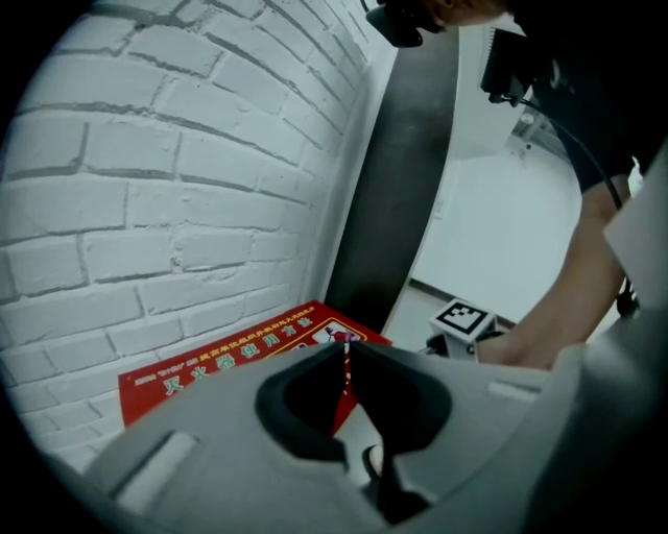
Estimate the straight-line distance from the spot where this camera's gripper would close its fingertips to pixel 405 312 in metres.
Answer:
2.447

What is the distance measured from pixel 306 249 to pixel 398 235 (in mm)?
224

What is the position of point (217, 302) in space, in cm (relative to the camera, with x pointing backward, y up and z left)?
(-22.9, -6.3, 20.5)

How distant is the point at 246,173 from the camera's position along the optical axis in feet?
0.637

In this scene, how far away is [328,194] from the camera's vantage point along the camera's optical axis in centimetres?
36.0

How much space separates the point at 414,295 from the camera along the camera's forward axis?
8.189 feet

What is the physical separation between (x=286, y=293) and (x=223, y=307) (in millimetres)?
156

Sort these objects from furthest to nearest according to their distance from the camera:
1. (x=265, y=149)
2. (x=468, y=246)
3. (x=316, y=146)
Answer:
(x=468, y=246) → (x=316, y=146) → (x=265, y=149)

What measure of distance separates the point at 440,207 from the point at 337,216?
3080mm

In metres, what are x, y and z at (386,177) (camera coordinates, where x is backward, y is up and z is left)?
(-0.348, 0.218, -0.121)

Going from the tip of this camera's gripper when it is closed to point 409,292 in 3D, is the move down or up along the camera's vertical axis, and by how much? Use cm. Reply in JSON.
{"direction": "down", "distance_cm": 40.2}

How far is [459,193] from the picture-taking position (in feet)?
7.749

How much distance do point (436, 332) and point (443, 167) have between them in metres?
0.347

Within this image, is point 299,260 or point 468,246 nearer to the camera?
point 299,260

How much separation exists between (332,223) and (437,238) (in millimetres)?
2940

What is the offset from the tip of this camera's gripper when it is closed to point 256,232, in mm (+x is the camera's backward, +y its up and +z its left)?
(-140, 112, 147)

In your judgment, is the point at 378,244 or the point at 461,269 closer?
the point at 378,244

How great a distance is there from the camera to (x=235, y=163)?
0.173 metres

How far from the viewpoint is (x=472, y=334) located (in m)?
0.123

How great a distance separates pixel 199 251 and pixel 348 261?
0.330 meters

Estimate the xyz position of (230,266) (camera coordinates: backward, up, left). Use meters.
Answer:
(-0.230, 0.000, 0.176)

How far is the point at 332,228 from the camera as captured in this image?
408mm

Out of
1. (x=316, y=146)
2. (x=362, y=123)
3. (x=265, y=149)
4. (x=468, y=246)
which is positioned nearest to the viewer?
(x=265, y=149)

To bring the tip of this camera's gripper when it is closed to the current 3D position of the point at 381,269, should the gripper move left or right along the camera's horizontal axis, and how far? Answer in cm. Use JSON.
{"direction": "right", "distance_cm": 10.2}

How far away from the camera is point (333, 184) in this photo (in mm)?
357

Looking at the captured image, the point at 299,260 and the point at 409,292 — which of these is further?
the point at 409,292

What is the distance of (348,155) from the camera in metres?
0.343
